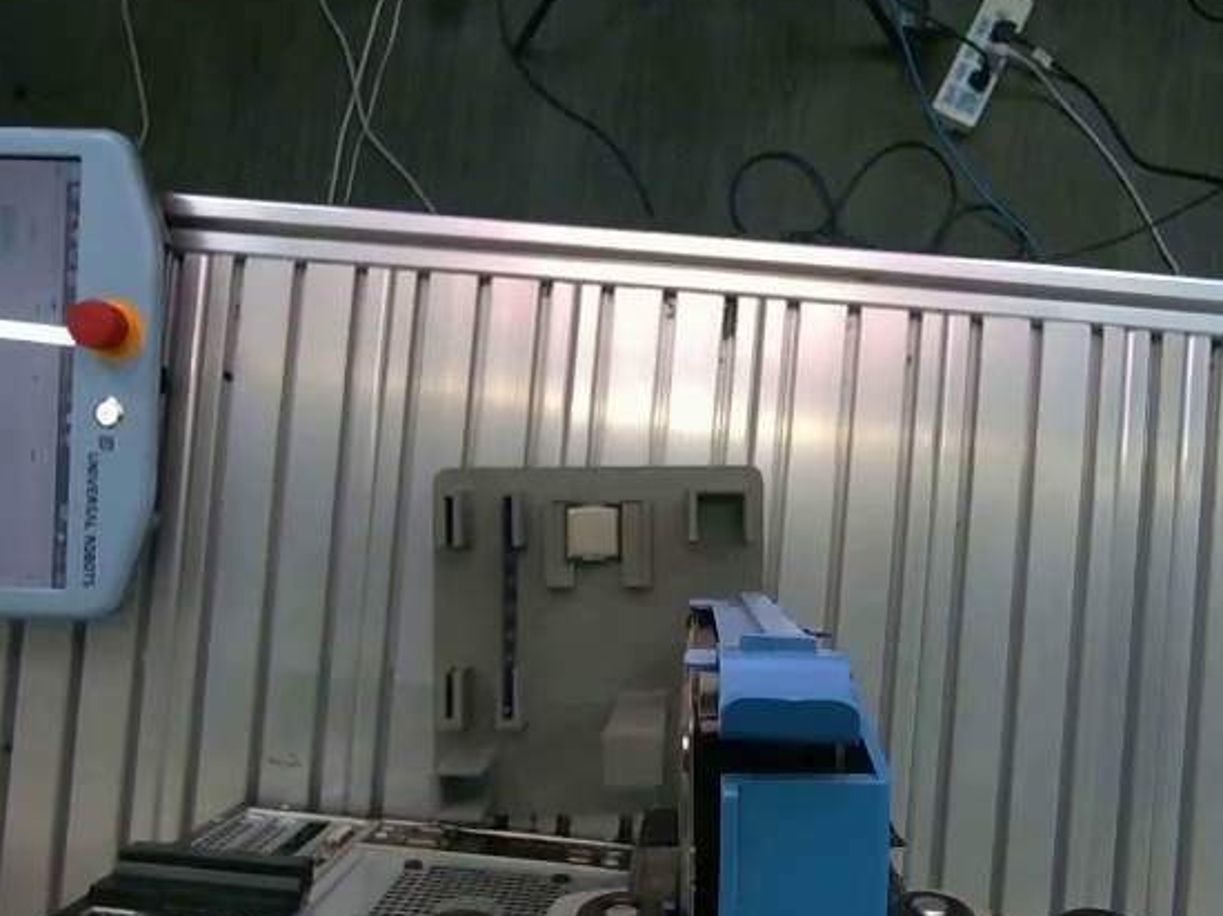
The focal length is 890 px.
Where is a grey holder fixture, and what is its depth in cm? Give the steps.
Position in the image: (563, 634)
Endpoints: (598, 470), (598, 825)
Span in pixels = 825 − 470 = 355 px
True span ≈ 22.5 cm
Depth = focal length × true span ÷ span in pixels = 890 × 22.5 ÷ 355 = 56.4 cm
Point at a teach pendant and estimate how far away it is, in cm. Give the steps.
Position in the image: (63, 390)
Endpoints: (81, 130), (81, 619)
Span in pixels = 619 − 130 = 489 px
True span ≈ 29.6 cm
Depth = focal length × true span ÷ span in pixels = 890 × 29.6 ÷ 489 = 53.9 cm
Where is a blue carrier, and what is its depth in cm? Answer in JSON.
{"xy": [792, 825], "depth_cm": 10.9}
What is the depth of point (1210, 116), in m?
1.445
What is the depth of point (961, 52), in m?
1.412
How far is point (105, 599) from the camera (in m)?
0.522
